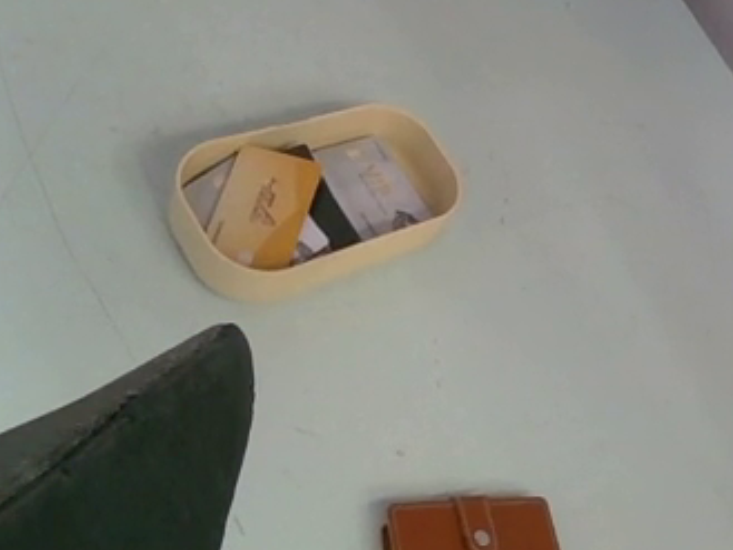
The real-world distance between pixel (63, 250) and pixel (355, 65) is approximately 10.8 inches.
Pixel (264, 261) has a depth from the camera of 23.6 inches.
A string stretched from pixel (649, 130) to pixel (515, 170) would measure 6.6 inches.
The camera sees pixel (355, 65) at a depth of 29.7 inches.
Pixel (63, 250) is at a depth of 23.3 inches.
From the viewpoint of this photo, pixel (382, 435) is 23.3 inches away.
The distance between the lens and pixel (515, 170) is 29.6 inches.
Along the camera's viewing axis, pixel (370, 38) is 30.6 inches out.
